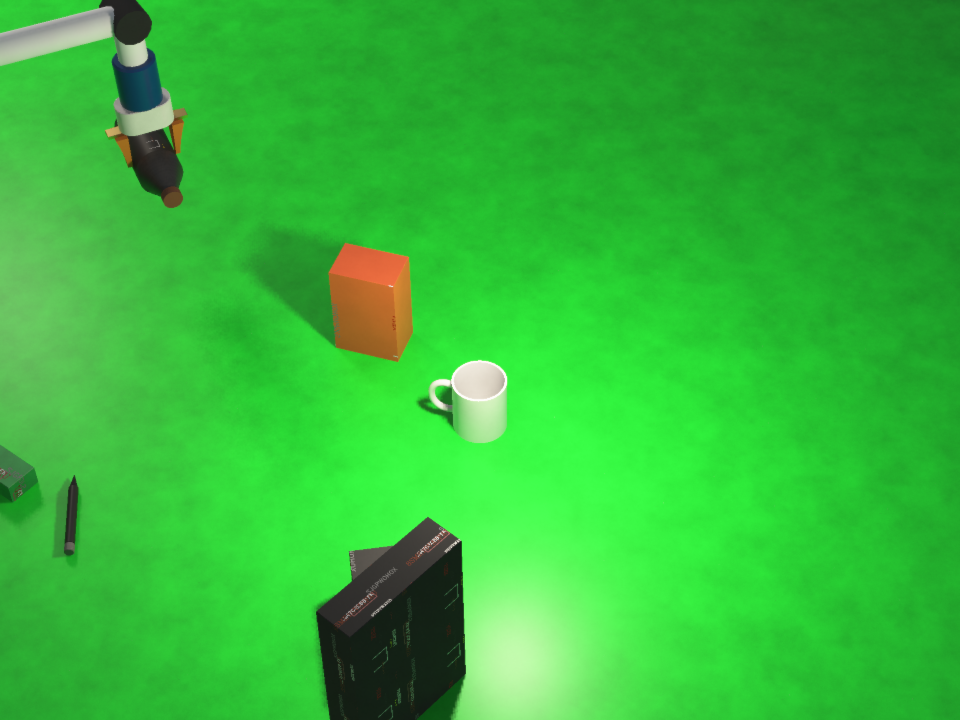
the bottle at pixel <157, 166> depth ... 2.74 m
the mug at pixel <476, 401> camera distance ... 2.62 m
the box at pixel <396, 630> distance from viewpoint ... 2.20 m
